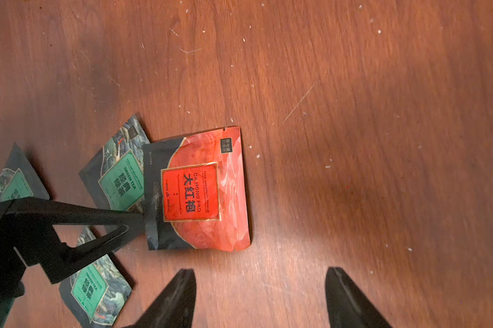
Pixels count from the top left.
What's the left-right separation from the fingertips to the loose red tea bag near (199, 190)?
left: 4.6 centimeters
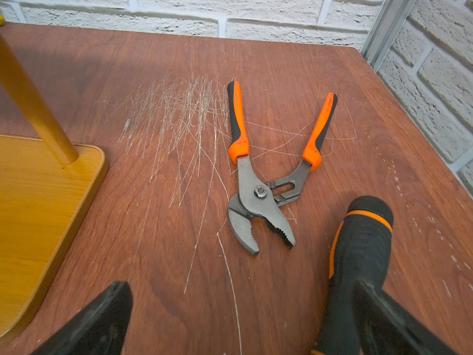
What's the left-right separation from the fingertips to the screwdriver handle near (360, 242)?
right: 7.8 centimeters
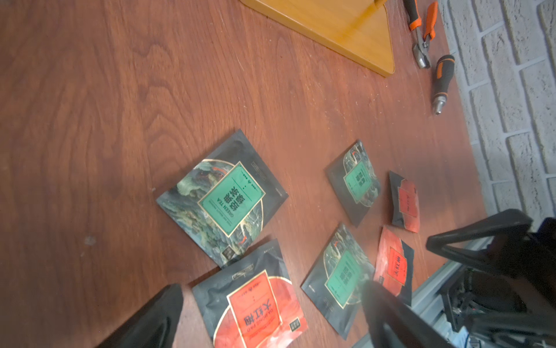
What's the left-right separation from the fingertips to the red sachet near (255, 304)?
left: 1.6 centimeters
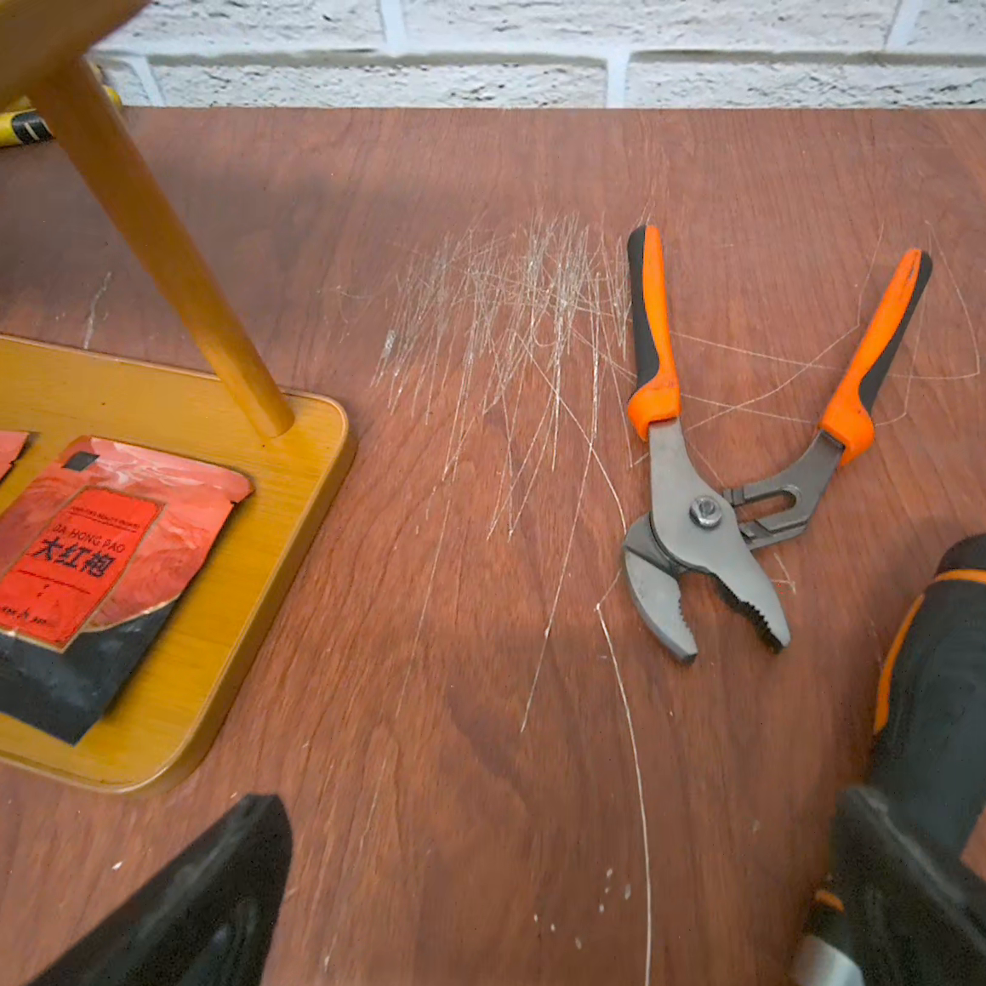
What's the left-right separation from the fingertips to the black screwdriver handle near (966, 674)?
right: 10.4 centimeters
